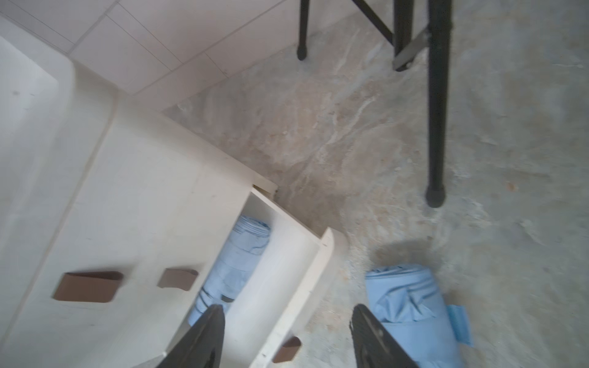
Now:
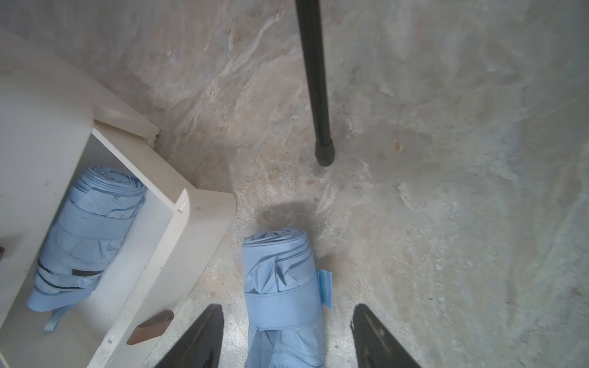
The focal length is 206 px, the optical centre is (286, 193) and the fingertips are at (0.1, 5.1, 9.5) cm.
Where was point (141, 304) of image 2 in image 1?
[292, 323]
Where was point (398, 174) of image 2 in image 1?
[519, 212]
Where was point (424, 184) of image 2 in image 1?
[553, 220]
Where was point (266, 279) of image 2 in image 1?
[399, 308]
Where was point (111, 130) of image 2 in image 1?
[256, 188]
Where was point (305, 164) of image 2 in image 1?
[413, 206]
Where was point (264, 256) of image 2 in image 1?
[393, 287]
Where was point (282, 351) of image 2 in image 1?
out of view
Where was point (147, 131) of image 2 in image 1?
[271, 188]
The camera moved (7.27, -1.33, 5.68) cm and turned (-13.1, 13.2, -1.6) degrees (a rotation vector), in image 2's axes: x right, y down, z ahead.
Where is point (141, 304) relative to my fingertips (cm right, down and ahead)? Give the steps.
In image 1: (292, 323)
Lens distortion: small
Corrected for the turn = (292, 323) rotated by (13.1, -13.2, 1.6) degrees = (243, 266)
Parallax in x = 243 - 141 = 102 px
Pixels from centre = 243 - 286 = -43 px
Depth = (focal length · move right - pixels from centre · move ahead) / parallax = (206 · 7.27 - (-43) · 5.68) / 102 = (1497.62 - (-244.24)) / 102 = 1741.86 / 102 = 17.1 cm
Right of the camera ≈ -12.0 cm
Down from the camera ≈ 8.6 cm
Offset = (right, down, depth) - fingertips = (-12.0, 8.6, 17.1) - (0.1, 5.1, 9.5) = (-12.1, 3.5, 7.6) cm
Is that point where the fingertips would close? no
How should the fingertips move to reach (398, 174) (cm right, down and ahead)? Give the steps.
In image 1: (519, 212)
Lens distortion: small
Corrected for the turn = (519, 212) rotated by (13.1, -13.2, 1.6) degrees = (432, 170)
Parallax in x = 432 - 398 = 34 px
Pixels from centre = 432 - 286 = 146 px
Depth = (focal length · move right - pixels from centre · move ahead) / parallax = (206 · 7.27 - 146 · 5.68) / 34 = (1497.62 - 829.28) / 34 = 668.34 / 34 = 19.7 cm
Right of the camera = (x - centre x) · depth / focal length = (398 - 286) · 19.7 / 206 = 10.7 cm
Down from the camera = (y - centre y) · depth / focal length = (174 - 193) · 19.7 / 206 = -1.8 cm
Offset = (right, down, depth) - fingertips = (10.7, -1.8, 19.7) - (0.1, 5.1, 9.5) = (10.6, -6.9, 10.2) cm
Is that point where the fingertips would close? no
